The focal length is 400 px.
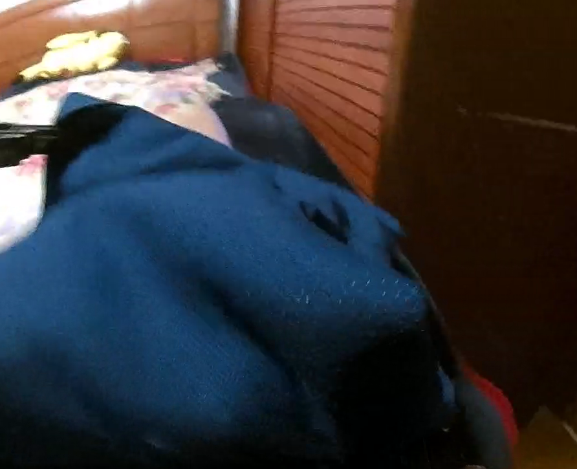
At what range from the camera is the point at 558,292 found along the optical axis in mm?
503

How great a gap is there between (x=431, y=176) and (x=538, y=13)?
0.677 feet

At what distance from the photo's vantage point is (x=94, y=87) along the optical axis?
4.445 feet

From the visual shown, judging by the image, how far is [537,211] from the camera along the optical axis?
41.3 cm

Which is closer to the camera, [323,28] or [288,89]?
[323,28]

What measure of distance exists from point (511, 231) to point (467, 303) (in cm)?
10.8

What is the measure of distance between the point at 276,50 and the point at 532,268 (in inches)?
28.84

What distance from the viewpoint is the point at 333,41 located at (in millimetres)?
520

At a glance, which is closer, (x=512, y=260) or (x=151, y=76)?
(x=512, y=260)

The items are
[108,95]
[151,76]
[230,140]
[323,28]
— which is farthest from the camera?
[151,76]

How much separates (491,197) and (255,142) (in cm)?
28.1

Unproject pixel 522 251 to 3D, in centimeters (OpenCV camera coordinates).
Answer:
(29.0, 1.4, 43.9)

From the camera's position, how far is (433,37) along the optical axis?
298mm

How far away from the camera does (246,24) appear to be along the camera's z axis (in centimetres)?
137.9

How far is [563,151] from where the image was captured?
0.378 m

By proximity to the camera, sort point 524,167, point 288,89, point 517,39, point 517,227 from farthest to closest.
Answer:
1. point 288,89
2. point 517,227
3. point 524,167
4. point 517,39

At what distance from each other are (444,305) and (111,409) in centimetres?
44.1

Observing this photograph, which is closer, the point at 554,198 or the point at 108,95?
the point at 554,198

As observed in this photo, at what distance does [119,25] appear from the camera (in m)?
1.584

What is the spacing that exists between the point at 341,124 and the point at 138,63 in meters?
1.382

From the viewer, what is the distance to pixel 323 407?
7.7 centimetres

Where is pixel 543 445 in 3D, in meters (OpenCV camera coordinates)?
(0.519, 0.432, 0.617)

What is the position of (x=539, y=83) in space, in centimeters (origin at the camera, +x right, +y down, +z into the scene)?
(24.4, -16.7, 33.1)
